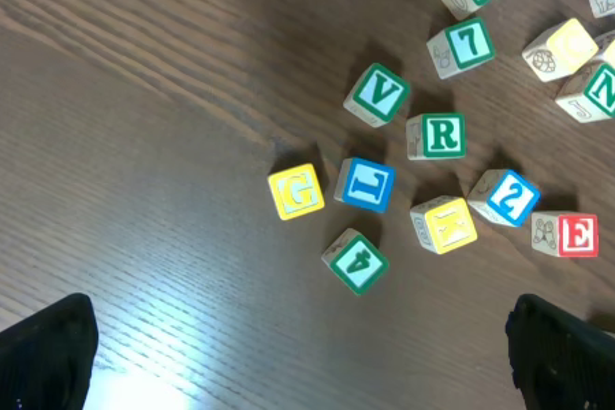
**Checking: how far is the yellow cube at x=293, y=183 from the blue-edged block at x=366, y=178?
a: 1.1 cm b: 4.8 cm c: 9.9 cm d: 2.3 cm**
b

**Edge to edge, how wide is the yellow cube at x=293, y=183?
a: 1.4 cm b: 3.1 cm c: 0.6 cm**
b

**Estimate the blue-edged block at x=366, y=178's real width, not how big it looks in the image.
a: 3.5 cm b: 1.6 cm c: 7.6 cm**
a

